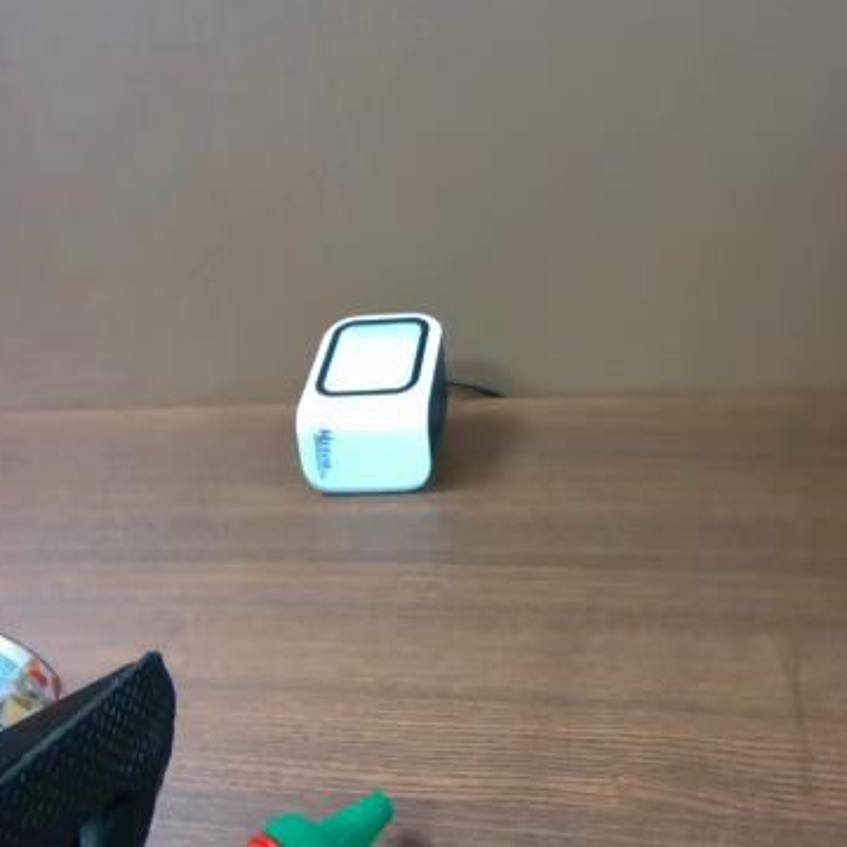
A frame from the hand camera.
Q: In order to align with the white barcode scanner, should the arm translate left or right?
A: left
Q: depth from camera for the white barcode scanner
Use centimeters. No need to be exact.
A: 50 centimetres
